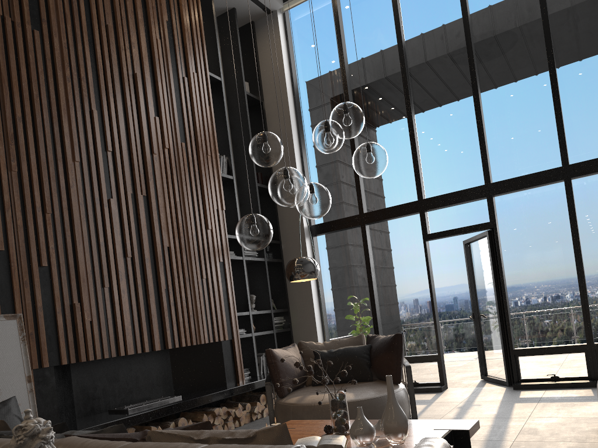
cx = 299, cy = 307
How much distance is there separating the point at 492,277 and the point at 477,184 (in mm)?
1188

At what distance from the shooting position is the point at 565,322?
236 inches

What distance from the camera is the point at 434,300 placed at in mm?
6739

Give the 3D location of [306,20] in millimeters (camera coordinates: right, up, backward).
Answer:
(109, 4291, -7634)

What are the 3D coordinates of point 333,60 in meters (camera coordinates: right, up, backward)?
(0.50, 3.58, -7.42)

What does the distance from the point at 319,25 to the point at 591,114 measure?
4.00m

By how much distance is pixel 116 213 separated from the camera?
16.3 ft

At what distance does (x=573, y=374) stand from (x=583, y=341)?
40 centimetres

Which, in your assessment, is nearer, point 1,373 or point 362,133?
point 1,373

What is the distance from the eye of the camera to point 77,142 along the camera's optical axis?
4.71m

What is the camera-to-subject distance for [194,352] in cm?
601

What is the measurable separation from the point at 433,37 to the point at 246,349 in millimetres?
4770

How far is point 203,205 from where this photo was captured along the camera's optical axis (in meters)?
6.08

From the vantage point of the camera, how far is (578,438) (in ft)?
12.5

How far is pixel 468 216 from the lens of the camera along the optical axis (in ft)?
21.4

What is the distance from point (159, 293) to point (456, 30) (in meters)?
4.97

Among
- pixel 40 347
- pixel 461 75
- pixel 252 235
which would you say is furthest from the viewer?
pixel 461 75

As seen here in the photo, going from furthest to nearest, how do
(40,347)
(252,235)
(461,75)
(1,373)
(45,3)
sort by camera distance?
(461,75) > (45,3) > (40,347) > (1,373) > (252,235)

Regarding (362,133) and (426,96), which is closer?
(426,96)

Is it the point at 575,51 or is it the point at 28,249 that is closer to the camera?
the point at 28,249

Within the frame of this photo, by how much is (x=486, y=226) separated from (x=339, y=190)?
2.20m

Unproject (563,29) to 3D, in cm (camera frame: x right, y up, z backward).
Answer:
(304, 320, -588)

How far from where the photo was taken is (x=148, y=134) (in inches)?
215
